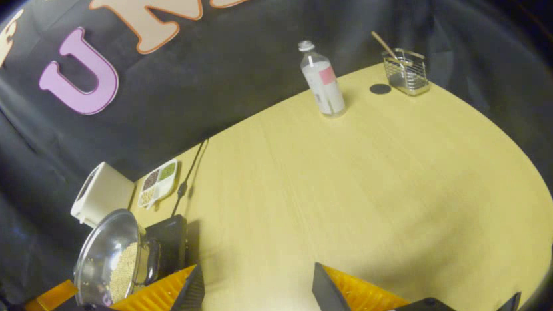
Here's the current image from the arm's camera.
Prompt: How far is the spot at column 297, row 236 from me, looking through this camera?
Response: around 29.9 centimetres

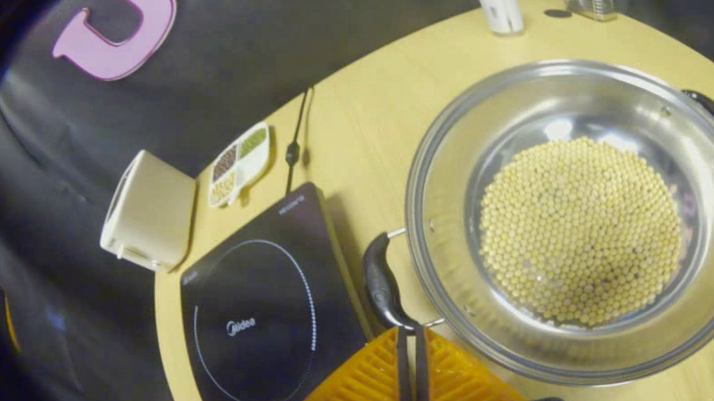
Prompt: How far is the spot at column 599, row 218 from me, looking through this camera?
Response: around 18.1 centimetres

